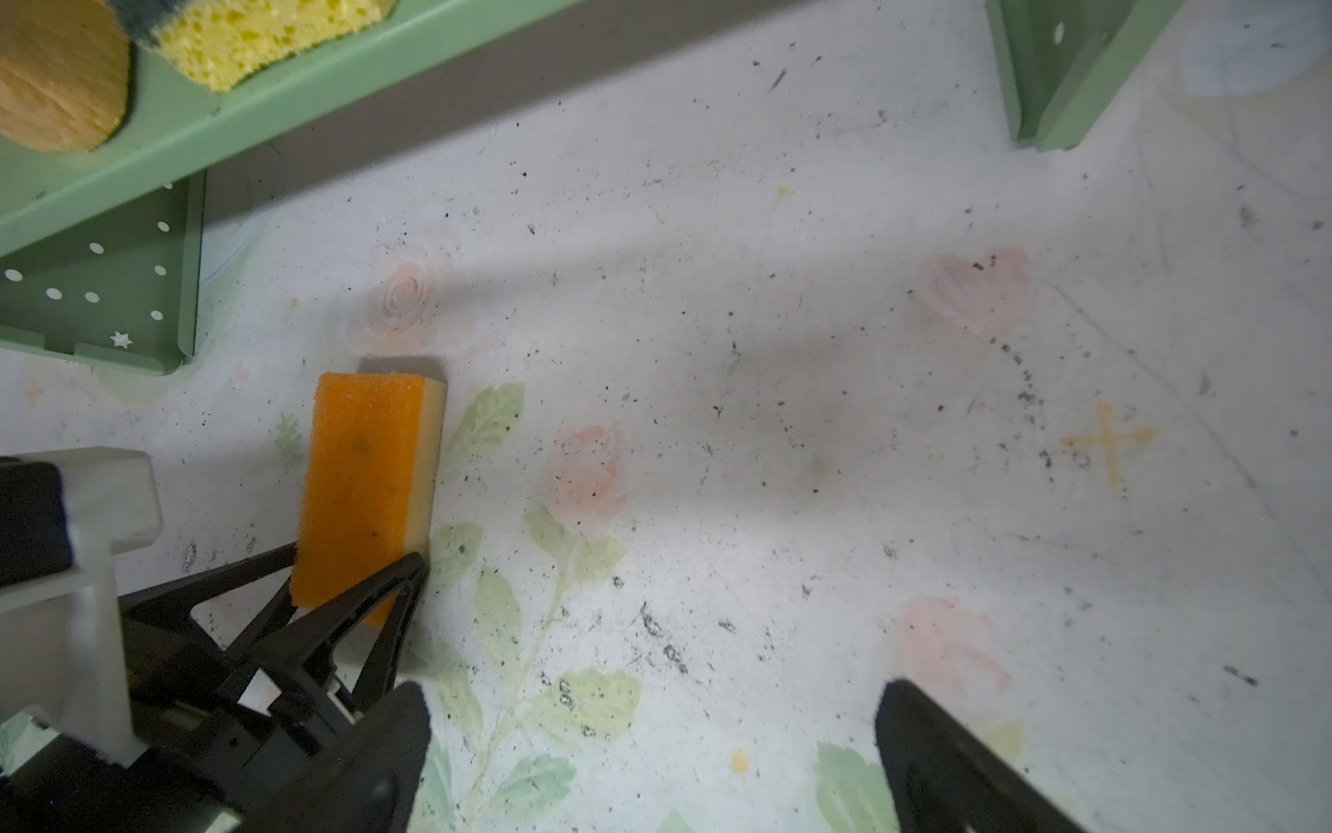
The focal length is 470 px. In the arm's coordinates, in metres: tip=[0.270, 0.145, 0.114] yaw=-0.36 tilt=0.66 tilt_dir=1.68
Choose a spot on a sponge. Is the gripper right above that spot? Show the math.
Sponge: pixel (377, 411)
Spot straight below the gripper: (733, 598)
Error right in the image ≈ -0.174 m
Error up in the image ≈ 0.080 m
Image right, in the arm's axes = (cos(yaw), sin(yaw)) = (cos(-0.36), sin(-0.36)) = (0.936, -0.352)
Image up, in the arm's axes = (-sin(yaw), cos(yaw)) = (0.352, 0.936)
Move = error right × image right + error up × image up = -0.174 × (0.936, -0.352) + 0.080 × (0.352, 0.936) = (-0.135, 0.136) m
New position = tip + move = (0.270, 0.145) + (-0.135, 0.136) = (0.135, 0.281) m
Length of the move = √((-0.135)² + 0.136²) = 0.192 m
Lined up (within 0.02 m)? 0.192 ≥ 0.02, so no
